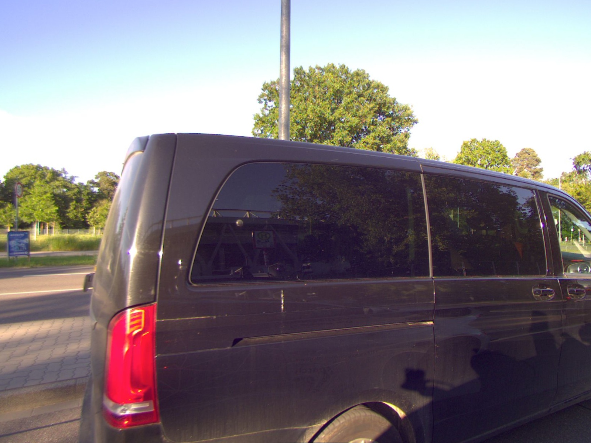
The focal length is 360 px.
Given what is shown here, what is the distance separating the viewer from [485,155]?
7197 centimetres

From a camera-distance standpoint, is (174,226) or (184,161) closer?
(174,226)

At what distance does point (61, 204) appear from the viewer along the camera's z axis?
1.18m

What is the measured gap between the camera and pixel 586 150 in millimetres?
74917

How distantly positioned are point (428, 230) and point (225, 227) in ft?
3.60

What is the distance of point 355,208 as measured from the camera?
1.72 meters

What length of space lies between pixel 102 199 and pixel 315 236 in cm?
82

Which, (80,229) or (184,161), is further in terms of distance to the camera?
(184,161)

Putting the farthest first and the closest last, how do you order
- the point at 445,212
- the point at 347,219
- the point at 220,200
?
the point at 445,212
the point at 347,219
the point at 220,200

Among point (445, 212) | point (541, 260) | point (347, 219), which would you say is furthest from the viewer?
point (541, 260)

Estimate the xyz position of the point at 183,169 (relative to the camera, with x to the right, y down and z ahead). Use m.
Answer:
(-0.39, -0.17, 1.31)

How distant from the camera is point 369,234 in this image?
1.68 meters

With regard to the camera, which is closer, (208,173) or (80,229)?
(80,229)

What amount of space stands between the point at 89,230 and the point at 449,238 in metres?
1.61

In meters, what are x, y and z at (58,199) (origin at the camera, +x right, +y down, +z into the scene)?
(-0.74, -0.07, 1.20)

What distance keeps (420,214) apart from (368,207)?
0.41m

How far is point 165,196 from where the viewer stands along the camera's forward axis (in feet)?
4.40

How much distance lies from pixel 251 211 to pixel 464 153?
83.6 meters

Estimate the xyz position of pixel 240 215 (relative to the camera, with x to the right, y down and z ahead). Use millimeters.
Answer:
(-238, -26, 1616)

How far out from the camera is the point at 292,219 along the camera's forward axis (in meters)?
1.54

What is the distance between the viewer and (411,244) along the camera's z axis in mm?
1763

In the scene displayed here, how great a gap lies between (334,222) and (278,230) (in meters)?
0.35

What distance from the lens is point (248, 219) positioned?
144 centimetres
